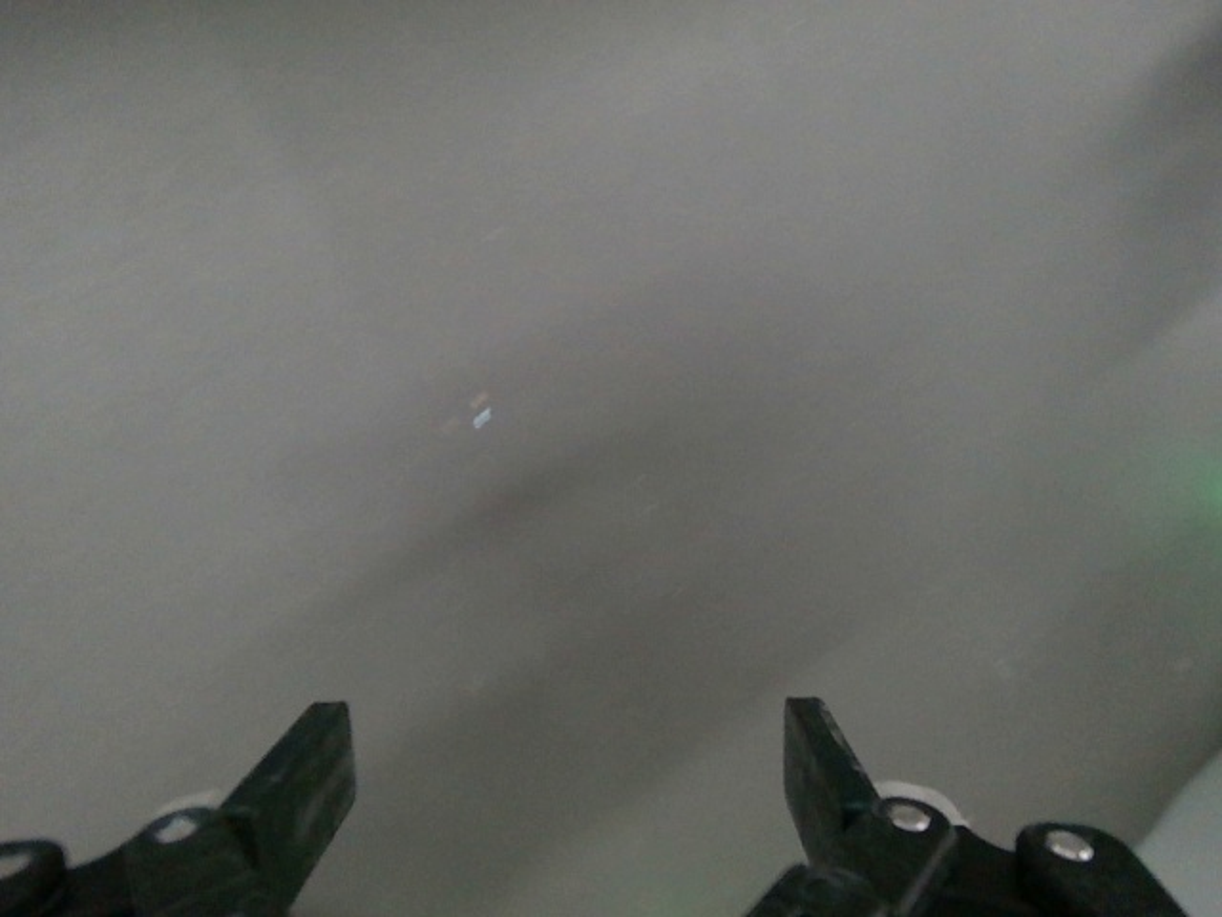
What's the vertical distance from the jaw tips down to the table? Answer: I'd estimate 285 millimeters.
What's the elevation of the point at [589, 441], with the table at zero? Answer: It's 0 millimeters up.
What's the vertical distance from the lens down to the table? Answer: It's 426 millimeters up.
